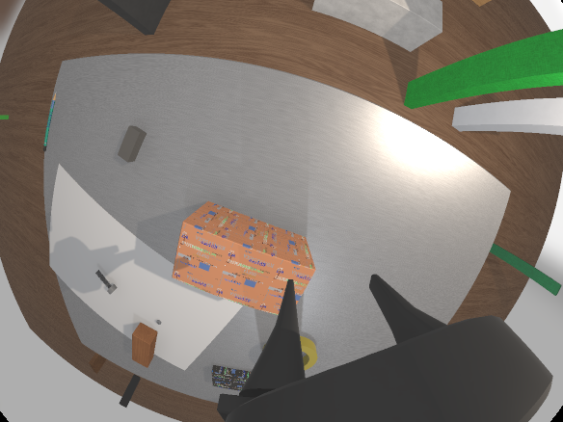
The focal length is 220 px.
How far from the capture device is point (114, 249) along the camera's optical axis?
30.4 centimetres

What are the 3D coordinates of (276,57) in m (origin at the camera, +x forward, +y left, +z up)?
(0.996, 0.028, 0.857)

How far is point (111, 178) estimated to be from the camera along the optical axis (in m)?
0.270

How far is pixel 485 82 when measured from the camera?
444 millimetres

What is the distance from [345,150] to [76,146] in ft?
1.485

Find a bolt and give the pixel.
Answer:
[107, 282]

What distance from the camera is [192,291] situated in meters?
0.326

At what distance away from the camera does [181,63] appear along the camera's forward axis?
0.748ft

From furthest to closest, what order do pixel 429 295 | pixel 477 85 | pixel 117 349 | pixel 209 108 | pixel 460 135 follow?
pixel 460 135 > pixel 477 85 > pixel 117 349 > pixel 429 295 > pixel 209 108

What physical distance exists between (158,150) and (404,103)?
1.354 m

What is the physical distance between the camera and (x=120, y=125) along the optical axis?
24.8 cm

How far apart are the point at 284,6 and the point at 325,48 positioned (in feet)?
1.287

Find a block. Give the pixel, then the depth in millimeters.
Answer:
(131, 144), 240 millimeters

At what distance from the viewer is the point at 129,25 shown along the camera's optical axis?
0.844 meters

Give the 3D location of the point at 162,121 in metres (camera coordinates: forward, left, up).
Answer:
(0.251, 0.165, 0.123)

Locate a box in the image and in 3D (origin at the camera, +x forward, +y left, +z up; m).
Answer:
[241, 258], at (0.211, 0.040, -0.048)

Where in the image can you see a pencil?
(49,123)

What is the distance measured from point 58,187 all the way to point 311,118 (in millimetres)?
495

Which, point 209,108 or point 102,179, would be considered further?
point 102,179

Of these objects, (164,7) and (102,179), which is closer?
(102,179)

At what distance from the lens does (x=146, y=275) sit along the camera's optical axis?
31.8 cm
